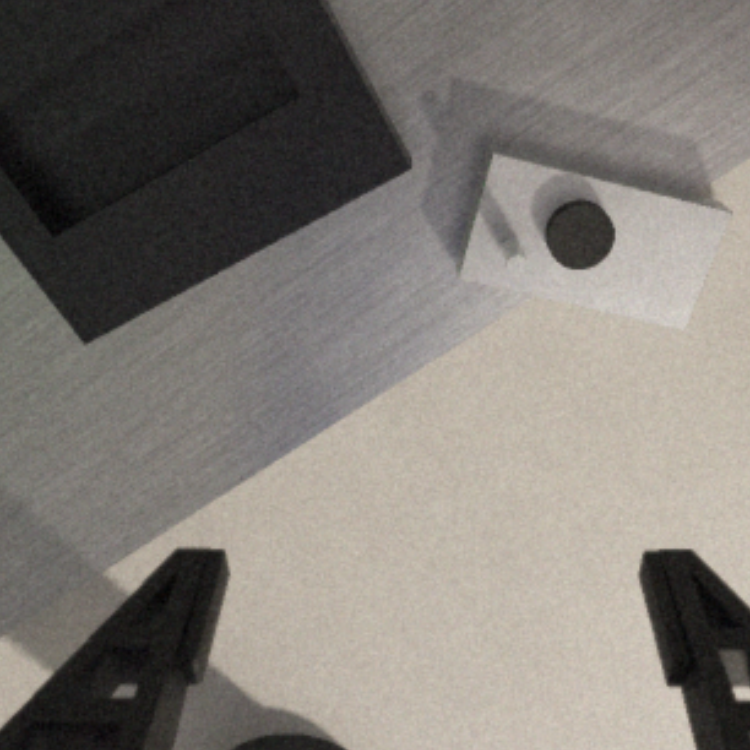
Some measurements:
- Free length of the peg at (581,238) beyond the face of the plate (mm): 7 millimetres
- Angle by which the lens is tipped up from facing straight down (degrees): 26 deg
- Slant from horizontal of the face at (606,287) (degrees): 0 deg
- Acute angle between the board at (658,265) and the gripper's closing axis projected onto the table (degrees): 14 deg
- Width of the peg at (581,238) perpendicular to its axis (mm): 25 millimetres
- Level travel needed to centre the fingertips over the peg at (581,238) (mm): 58 millimetres
